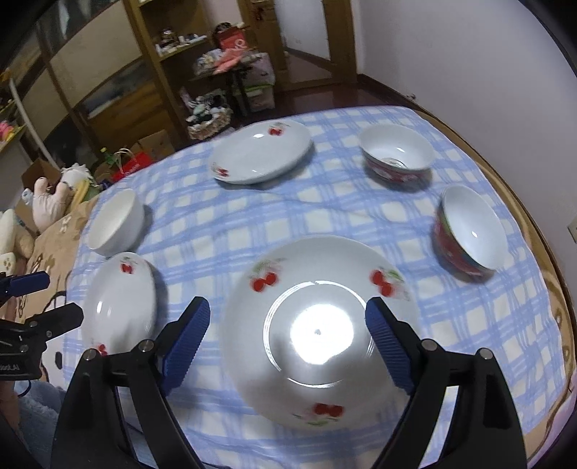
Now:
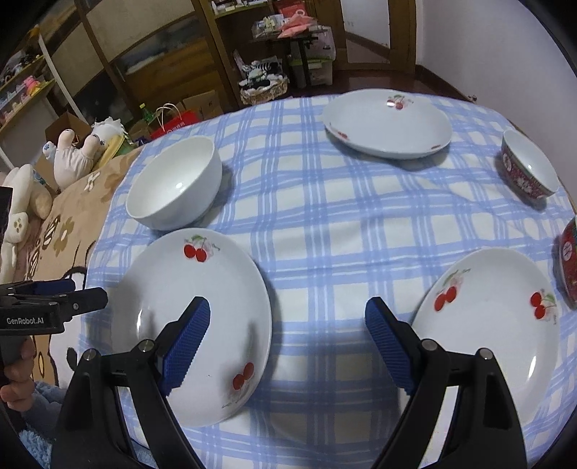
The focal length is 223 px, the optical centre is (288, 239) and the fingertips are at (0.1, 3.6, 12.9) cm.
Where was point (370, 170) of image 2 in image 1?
[229, 196]
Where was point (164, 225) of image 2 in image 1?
[111, 253]
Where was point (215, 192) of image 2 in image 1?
[140, 227]
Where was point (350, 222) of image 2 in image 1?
[205, 236]
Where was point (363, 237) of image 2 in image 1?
[214, 245]
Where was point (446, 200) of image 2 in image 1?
[280, 207]
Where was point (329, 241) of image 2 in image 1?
[193, 251]
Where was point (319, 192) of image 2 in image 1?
[193, 219]
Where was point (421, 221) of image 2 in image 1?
[256, 228]
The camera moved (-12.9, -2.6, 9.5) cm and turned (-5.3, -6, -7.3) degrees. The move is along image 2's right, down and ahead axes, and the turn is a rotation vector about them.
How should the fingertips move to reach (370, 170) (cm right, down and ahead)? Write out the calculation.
Match in image 1: (229, 196)
Lens distortion: too large to triangulate
Depth ≈ 21.9 cm
Right of the camera ≈ 8.8 cm
Down from the camera ≈ -7.4 cm
From the fingertips = (right, down, depth) - fingertips = (8.8, -7.4, 21.9) - (0.1, 3.6, 12.9) = (8.7, -11.0, 9.0) cm
Between the fingers? no
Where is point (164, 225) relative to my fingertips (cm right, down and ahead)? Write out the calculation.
Match in image 1: (111, 253)
Lens distortion: too large to triangulate
Depth ≈ 21.6 cm
Right of the camera ≈ -13.4 cm
Down from the camera ≈ -1.5 cm
From the fingertips = (right, down, depth) - fingertips = (-13.4, -1.5, 21.6) - (0.1, 3.6, 12.9) = (-13.5, -5.1, 8.7) cm
Between the fingers? no
